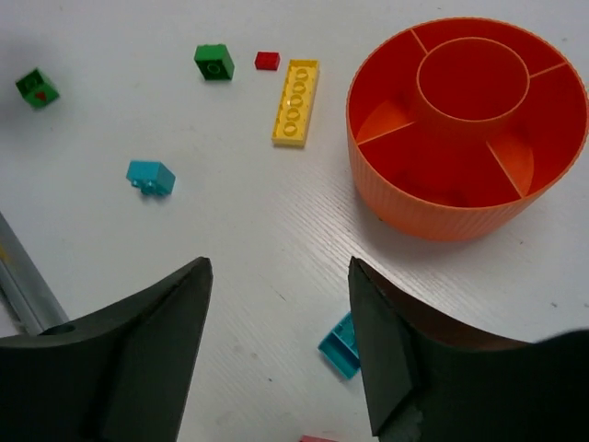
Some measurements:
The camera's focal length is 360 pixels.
Query: Identify the direction, left or right, in which the small teal brick located at (150,177) must move to be horizontally centred in the picture.
Result: right
Query: When the long yellow plate located at (293,117) is moved to the small teal brick located at (150,177), does it go right or left in the photo?
Result: left
Query: Hey, quick question: would the green brick located at (213,60) be narrow enough for the gripper if the fingers open to 7 cm? Yes or no?
Result: yes
Query: Getting the tiny red brick located at (267,60) to the small teal brick located at (150,177) means moving it which way on screen, right or left?
Result: left
Query: Which direction in the image, down or up, should the tiny red brick located at (267,60) be moved toward the small teal brick located at (150,177)?
Result: down
Query: If someone slid the small teal brick located at (150,177) over to the green brick located at (213,60), would it travel up or down in the frame?
Result: up
